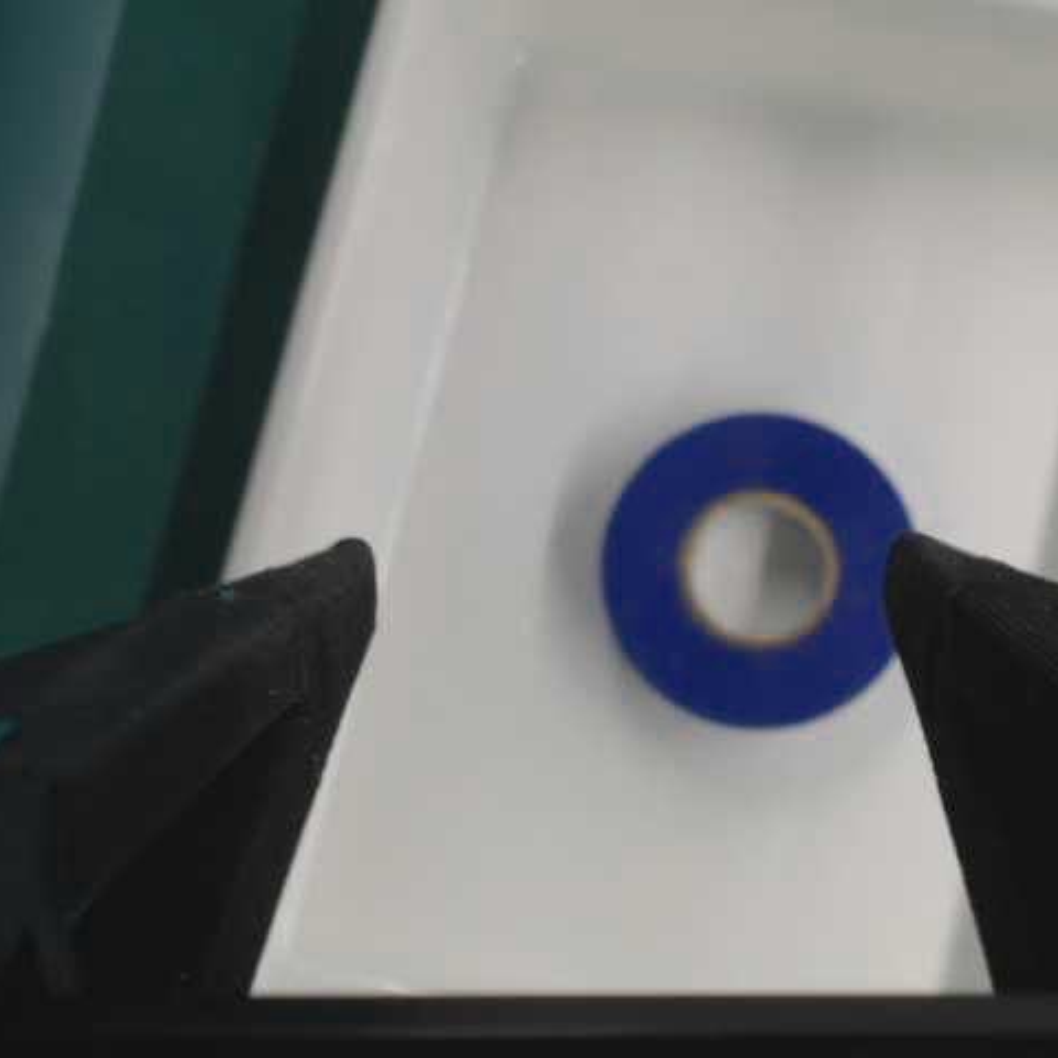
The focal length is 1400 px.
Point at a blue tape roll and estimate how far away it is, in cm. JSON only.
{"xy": [746, 684], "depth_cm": 32.6}
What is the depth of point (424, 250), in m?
0.355
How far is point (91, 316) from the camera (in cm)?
37.7
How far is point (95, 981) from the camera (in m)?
0.103
